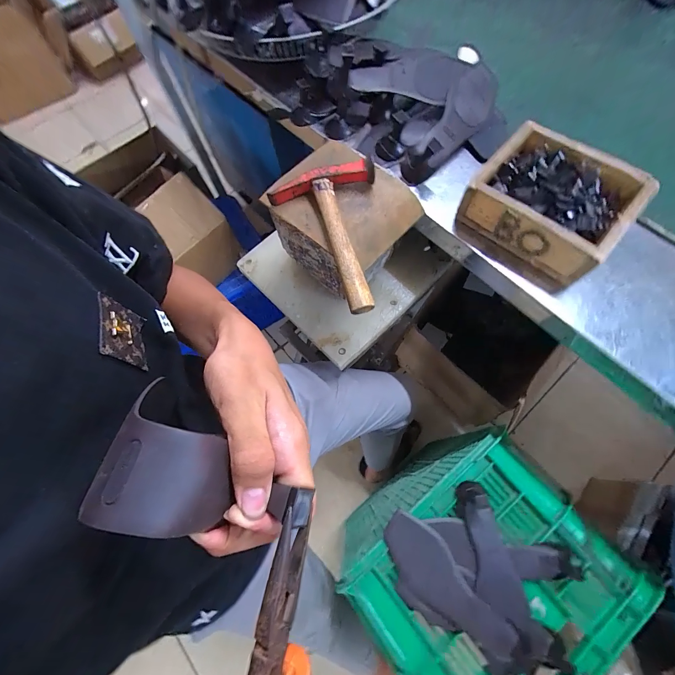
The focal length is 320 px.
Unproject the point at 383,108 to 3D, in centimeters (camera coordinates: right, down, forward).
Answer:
(7.6, -37.7, 52.1)

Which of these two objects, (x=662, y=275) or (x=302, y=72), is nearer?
(x=662, y=275)

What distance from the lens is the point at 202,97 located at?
1015 millimetres

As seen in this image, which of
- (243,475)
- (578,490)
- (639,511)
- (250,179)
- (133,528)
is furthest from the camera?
(250,179)

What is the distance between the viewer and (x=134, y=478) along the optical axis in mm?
143

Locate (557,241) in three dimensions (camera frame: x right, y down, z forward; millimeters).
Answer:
(260, -113, 374)

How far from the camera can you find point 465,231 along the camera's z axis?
0.469 m

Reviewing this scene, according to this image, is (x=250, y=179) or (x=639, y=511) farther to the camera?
(x=250, y=179)

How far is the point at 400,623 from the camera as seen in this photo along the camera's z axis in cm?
47.9

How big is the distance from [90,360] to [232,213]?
0.996m

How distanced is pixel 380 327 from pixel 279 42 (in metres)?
0.490

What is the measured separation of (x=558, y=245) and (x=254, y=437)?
40.6 centimetres

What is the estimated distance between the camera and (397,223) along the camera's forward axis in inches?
16.60

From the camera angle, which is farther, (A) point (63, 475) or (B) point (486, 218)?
(B) point (486, 218)

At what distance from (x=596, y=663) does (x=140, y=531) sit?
0.661 metres

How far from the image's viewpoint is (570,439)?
1077 mm

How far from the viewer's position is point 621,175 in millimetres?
404

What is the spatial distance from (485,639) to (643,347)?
1.454ft

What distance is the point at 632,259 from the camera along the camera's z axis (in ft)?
1.338

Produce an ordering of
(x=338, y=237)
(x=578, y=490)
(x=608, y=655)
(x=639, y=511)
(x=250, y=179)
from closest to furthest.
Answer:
(x=338, y=237), (x=608, y=655), (x=639, y=511), (x=578, y=490), (x=250, y=179)

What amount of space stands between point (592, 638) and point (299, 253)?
2.349 ft

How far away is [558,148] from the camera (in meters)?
0.424

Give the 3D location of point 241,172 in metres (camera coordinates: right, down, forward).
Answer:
(-0.359, -0.619, 1.184)
